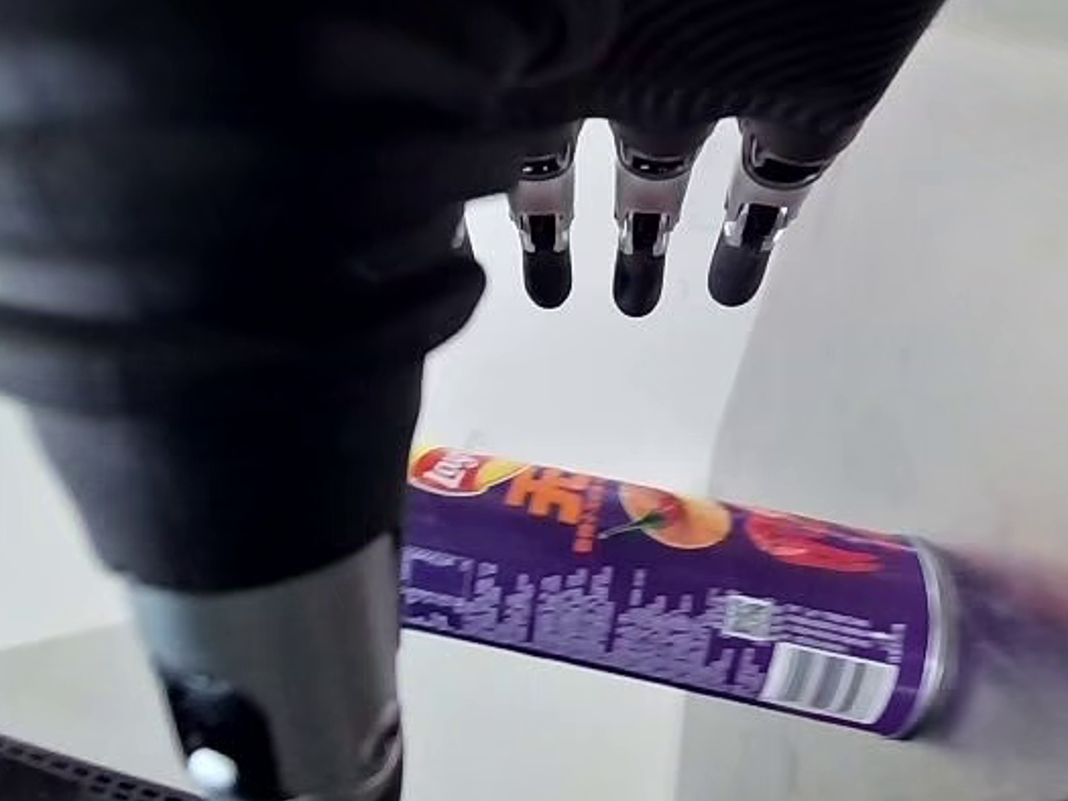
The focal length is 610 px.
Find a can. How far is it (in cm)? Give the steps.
Position in the image: (784, 612)
Edges: (659, 681), (695, 498)
Size in the image = √((695 - 659)² + (681 - 498)²) = 187 px
Actual size ≈ 5.3 cm
Depth = focal length · actual size / size in the image = 610 · 5.3 / 187 = 17.3 cm
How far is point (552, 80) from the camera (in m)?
0.067
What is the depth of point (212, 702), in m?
0.067
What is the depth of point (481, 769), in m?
0.551
